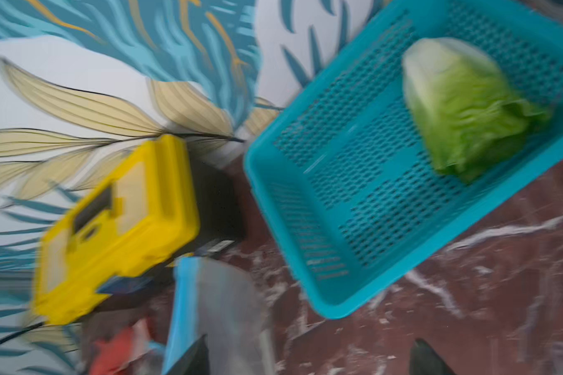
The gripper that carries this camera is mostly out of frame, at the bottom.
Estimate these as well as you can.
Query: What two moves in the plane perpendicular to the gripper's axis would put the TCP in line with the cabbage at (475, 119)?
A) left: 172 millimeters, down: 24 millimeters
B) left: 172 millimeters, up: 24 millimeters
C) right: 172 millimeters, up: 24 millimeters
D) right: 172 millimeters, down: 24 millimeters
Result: C) right: 172 millimeters, up: 24 millimeters
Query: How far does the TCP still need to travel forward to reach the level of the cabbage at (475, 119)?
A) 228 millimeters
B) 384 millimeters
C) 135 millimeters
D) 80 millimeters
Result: A) 228 millimeters
